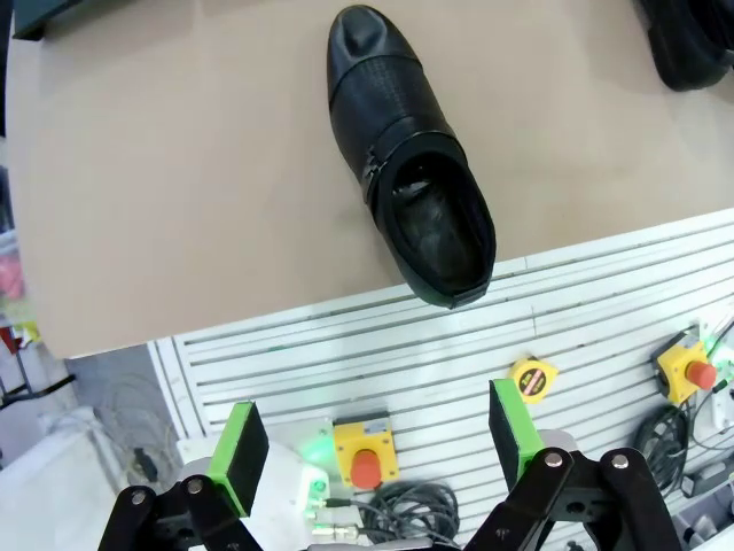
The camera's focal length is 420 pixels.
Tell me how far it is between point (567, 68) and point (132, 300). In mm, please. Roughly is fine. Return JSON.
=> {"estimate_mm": 572}
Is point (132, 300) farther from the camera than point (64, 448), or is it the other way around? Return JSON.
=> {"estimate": "point (64, 448)"}
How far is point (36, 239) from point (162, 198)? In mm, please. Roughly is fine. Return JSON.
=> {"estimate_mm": 207}
